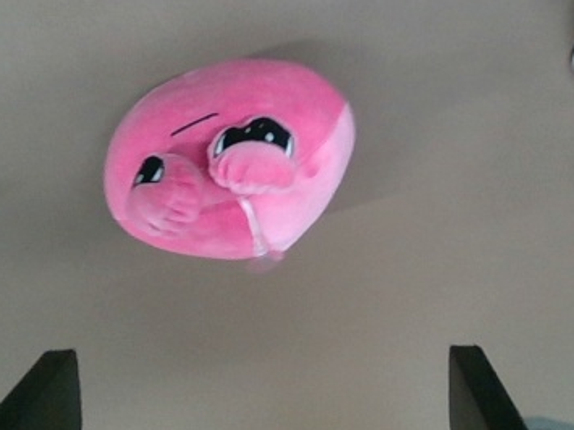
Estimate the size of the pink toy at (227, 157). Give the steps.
Physical size: about 16.5 cm
Opposite edges: (111, 146), (344, 169)
Size in pixels = sqrt((344 - 111)^2 + (169 - 146)^2) = 234 px
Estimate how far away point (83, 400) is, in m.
0.612
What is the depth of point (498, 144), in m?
0.551
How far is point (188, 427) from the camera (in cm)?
62.3
